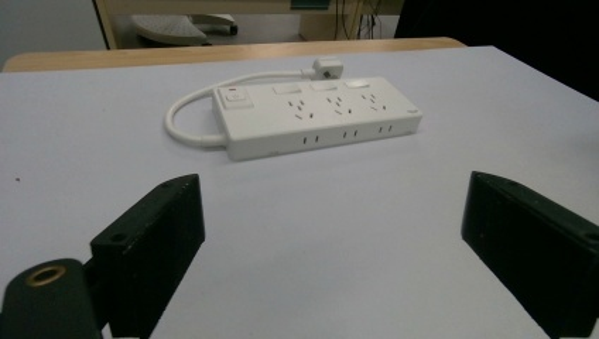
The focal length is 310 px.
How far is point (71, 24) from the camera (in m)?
1.159
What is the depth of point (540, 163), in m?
0.347
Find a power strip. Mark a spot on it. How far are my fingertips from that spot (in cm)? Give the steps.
Where the fingertips would meet: pixel (325, 189), depth ≈ 11.4 cm
Power strip: pixel (318, 116), depth ≈ 30.3 cm
Ahead = object depth - fingertip depth = 30.3 - 11.4 = 18.9 cm
Right of the fingertips ≈ 0.9 cm
Down from the fingertips ≈ -6.0 cm
Total distance = √(ahead² + right² + down²) = √(18.9² + 0.9² + (-6.0)²) = 19.8 cm
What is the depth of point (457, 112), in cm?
40.2
